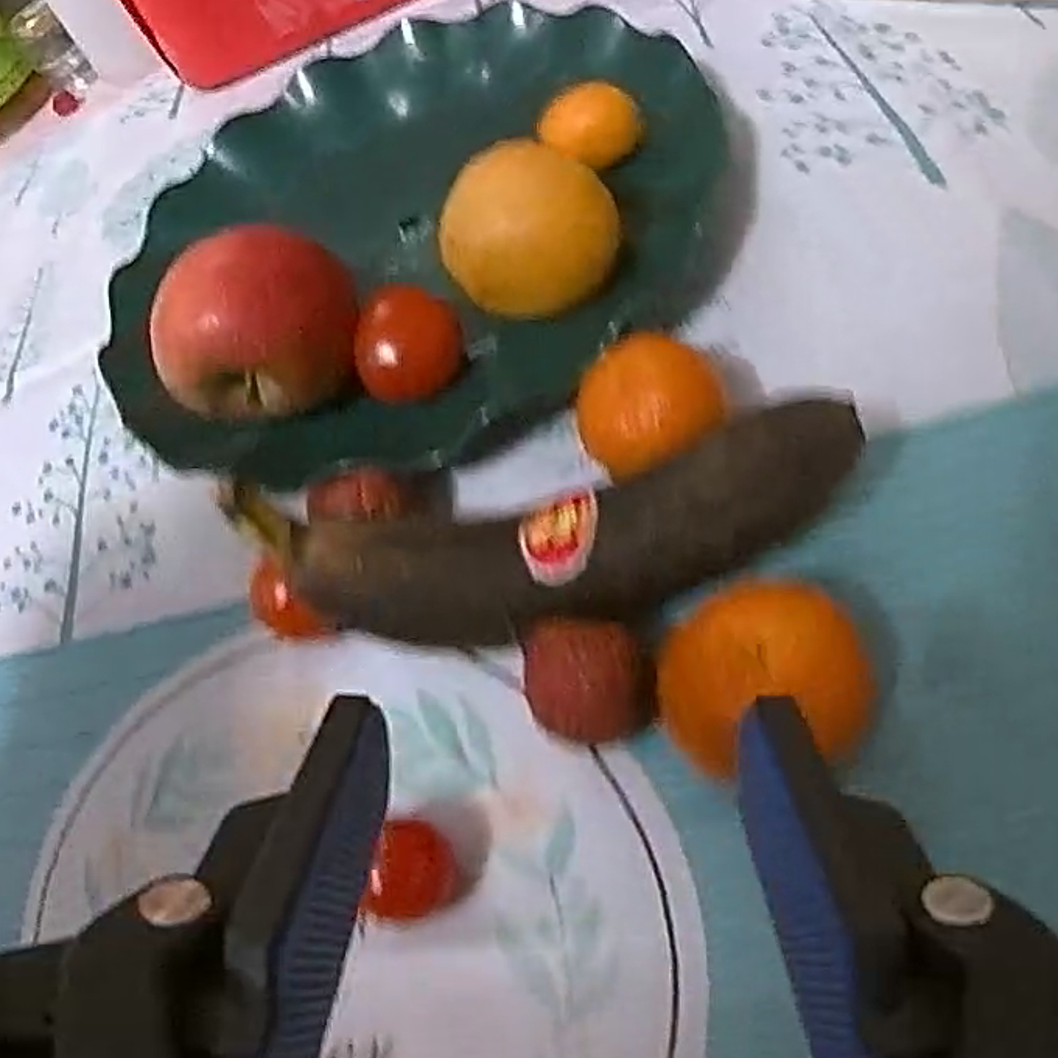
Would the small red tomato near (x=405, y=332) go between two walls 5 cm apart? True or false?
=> true
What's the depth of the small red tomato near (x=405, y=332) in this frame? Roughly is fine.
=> 28 cm
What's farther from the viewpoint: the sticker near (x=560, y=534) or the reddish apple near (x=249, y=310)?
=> the reddish apple
